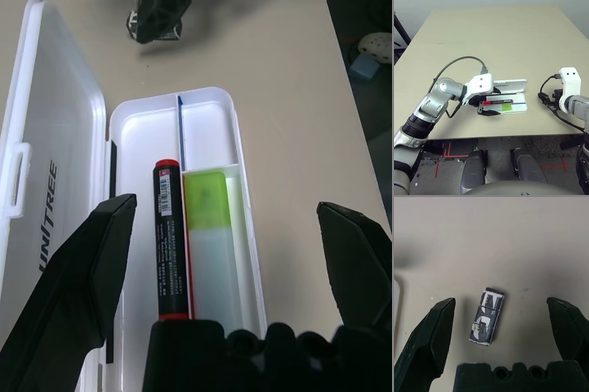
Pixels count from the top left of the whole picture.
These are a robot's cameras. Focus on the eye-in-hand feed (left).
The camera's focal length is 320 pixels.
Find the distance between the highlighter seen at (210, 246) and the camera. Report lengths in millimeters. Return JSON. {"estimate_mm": 186}
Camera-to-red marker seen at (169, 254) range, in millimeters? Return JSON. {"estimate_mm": 185}
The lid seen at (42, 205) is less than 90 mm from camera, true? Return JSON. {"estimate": false}
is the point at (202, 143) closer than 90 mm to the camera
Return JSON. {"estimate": false}
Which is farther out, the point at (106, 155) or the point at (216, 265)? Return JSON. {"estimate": "point at (106, 155)"}
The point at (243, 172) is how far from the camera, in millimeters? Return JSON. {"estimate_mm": 206}
